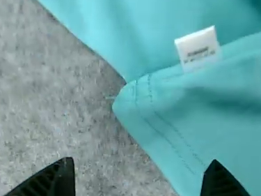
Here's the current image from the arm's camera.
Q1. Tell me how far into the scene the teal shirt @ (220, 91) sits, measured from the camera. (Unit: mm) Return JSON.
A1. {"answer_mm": 149}

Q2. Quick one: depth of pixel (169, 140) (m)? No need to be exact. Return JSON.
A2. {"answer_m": 0.16}

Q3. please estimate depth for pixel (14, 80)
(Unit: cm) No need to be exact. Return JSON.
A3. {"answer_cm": 15}

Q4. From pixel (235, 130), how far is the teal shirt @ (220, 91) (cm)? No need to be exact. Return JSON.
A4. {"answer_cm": 2}

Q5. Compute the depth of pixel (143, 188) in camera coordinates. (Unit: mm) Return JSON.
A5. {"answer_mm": 161}

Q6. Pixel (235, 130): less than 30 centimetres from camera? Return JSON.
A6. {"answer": true}

